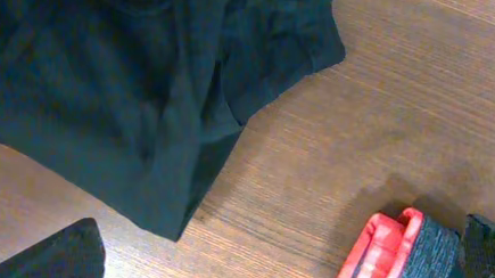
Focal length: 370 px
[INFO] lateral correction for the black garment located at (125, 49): left 0.129 meters
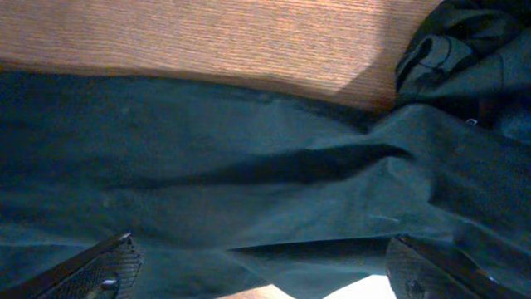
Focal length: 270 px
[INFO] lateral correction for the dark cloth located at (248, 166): left 0.017 meters
